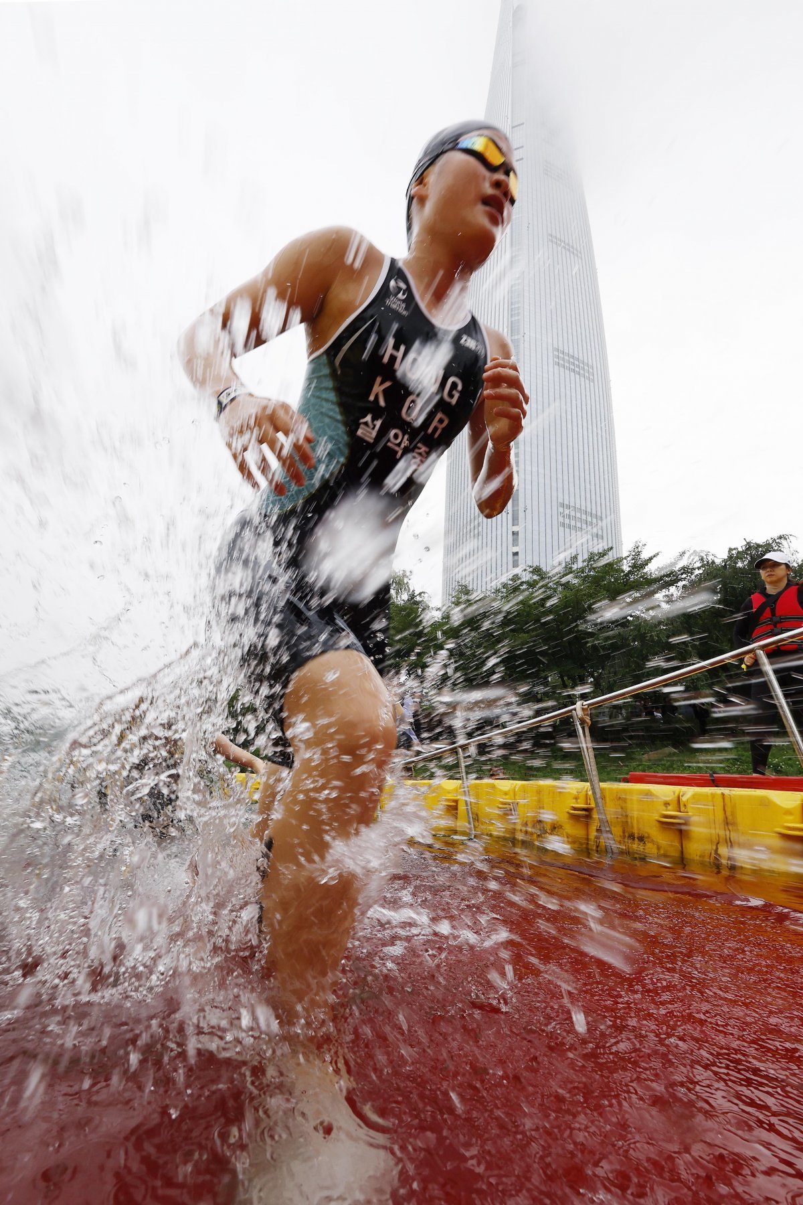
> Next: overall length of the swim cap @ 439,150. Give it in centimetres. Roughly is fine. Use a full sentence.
Judging from the image, the swim cap @ 439,150 is about 26 centimetres long.
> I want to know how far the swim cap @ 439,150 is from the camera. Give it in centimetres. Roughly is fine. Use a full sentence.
In camera coordinates, the swim cap @ 439,150 has a depth of 118 centimetres.
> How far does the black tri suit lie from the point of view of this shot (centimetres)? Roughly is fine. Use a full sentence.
The black tri suit appears at a camera distance of 105 centimetres.
